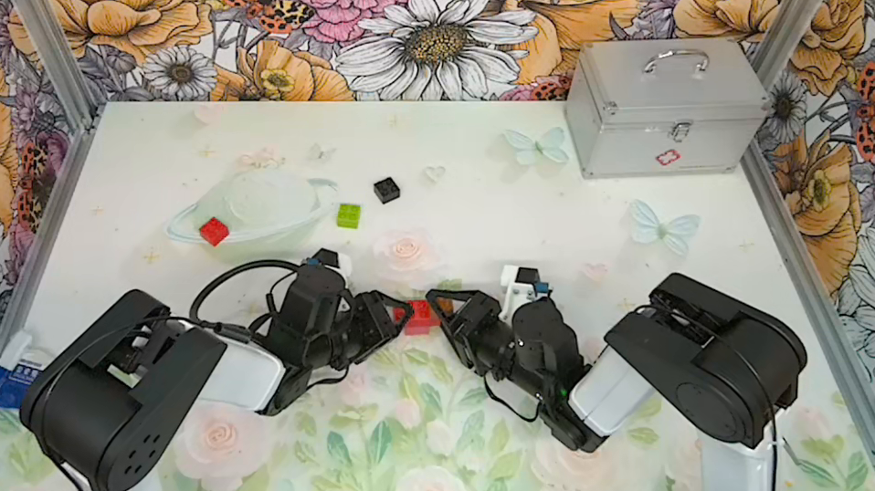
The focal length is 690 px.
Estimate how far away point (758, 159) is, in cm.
123.2
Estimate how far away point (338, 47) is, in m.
1.179
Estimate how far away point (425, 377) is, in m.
0.924
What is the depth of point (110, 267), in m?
1.034
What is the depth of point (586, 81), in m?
1.106
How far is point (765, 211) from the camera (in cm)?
113.5
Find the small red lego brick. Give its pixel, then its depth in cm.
(214, 230), 106.6 cm
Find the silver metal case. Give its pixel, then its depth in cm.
(664, 107), 105.3 cm
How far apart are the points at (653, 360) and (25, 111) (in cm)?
97.9
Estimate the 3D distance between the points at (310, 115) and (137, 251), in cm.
37.9
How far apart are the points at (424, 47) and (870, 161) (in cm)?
67.5
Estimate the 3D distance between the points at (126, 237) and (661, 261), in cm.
81.5
